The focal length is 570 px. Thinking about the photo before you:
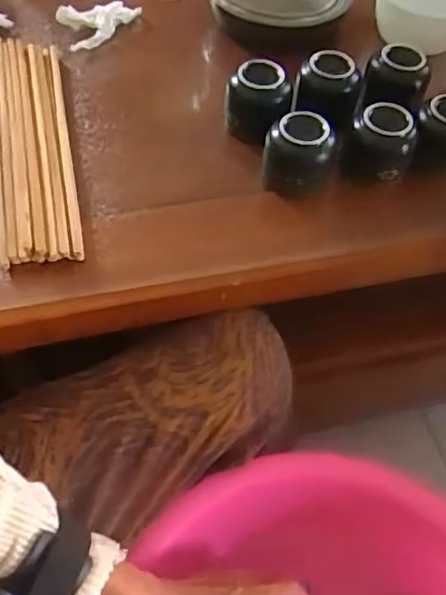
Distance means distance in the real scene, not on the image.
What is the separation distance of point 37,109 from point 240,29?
0.690ft

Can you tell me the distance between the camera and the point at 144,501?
385 mm

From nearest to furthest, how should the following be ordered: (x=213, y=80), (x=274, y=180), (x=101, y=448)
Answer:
(x=101, y=448), (x=274, y=180), (x=213, y=80)

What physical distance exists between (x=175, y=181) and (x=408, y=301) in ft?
0.970

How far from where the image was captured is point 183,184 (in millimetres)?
437

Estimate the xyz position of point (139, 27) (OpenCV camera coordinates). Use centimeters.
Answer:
(-8.3, -26.9, 56.5)

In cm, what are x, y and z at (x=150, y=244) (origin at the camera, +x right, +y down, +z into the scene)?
(-5.2, -3.8, 41.0)

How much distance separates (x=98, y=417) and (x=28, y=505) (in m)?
0.081

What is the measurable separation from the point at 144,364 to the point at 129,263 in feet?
0.233

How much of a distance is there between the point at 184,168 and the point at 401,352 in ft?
1.065

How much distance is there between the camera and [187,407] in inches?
15.03

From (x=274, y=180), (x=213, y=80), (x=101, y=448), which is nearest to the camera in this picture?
(x=101, y=448)

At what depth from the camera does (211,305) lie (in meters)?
0.407

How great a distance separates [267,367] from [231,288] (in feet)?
0.201

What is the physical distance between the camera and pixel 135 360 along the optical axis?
40.4 cm

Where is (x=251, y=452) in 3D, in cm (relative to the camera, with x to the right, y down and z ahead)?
(2.1, 11.7, 43.7)

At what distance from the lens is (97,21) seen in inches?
21.52

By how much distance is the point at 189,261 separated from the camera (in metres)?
0.402

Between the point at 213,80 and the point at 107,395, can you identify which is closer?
the point at 107,395

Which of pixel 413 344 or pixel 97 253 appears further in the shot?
pixel 413 344

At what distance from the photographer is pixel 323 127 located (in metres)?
0.408

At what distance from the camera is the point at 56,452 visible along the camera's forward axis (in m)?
0.373

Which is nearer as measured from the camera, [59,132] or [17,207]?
[17,207]
